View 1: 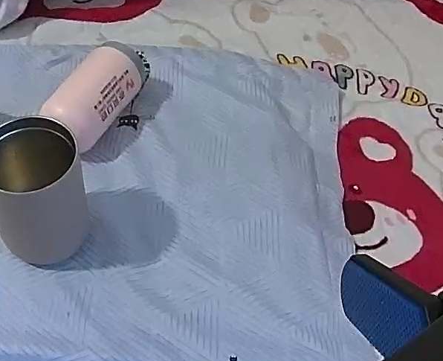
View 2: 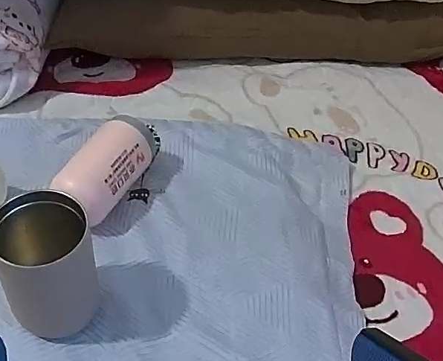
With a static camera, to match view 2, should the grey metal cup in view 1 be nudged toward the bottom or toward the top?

Toward the bottom.

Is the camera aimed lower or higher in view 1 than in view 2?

Lower.

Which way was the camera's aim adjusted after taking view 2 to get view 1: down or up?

Down.

